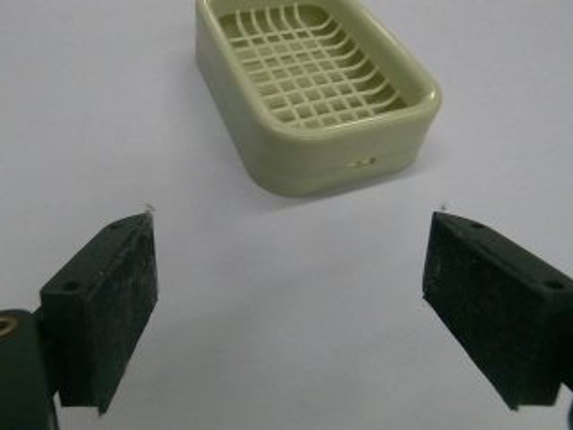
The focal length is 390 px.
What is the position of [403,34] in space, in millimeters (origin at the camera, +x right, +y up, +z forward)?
(75, 116, 258)

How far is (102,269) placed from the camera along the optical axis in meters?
0.069

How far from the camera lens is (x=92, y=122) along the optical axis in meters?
0.178

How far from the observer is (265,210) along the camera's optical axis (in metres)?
0.162

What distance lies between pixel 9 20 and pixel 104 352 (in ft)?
0.807

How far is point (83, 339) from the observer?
6.2 centimetres

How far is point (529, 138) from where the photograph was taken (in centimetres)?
21.1

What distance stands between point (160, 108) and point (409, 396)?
0.163m

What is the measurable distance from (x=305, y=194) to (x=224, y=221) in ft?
0.120

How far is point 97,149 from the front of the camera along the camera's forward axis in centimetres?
16.9

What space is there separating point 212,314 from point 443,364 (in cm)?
8.0

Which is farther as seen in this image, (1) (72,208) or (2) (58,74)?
(2) (58,74)

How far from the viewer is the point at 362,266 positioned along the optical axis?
6.04 inches

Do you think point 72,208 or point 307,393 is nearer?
point 307,393

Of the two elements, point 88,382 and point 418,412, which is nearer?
point 88,382

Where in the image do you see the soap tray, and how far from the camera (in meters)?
(319,90), 0.185 meters

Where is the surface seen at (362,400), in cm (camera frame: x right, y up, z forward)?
(2.4, -5.9, 12.5)

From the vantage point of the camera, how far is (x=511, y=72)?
9.68 inches
